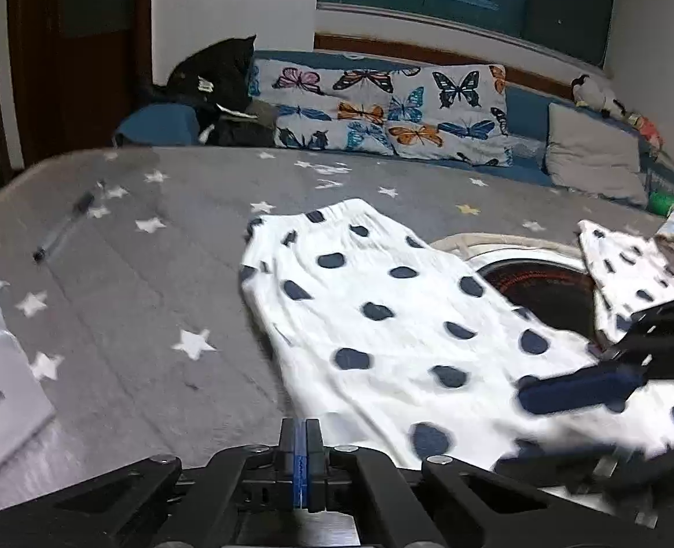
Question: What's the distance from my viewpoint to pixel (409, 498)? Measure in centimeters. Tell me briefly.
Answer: It's roughly 7.7 centimetres from the lens.

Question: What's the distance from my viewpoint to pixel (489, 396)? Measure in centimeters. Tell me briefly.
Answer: Pixel (489, 396) sits about 21.1 centimetres away.

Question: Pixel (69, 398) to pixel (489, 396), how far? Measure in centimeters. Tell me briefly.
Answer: About 21.8 centimetres apart.

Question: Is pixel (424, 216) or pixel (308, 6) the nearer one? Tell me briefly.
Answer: Pixel (424, 216), by the look of it.

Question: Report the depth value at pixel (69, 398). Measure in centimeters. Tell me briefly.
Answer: Approximately 18.2 centimetres.

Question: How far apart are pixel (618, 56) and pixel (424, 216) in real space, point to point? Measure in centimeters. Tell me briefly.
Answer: It comes to 305.8 centimetres.

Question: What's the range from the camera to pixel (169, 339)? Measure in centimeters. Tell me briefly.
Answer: Looks like 22.9 centimetres.

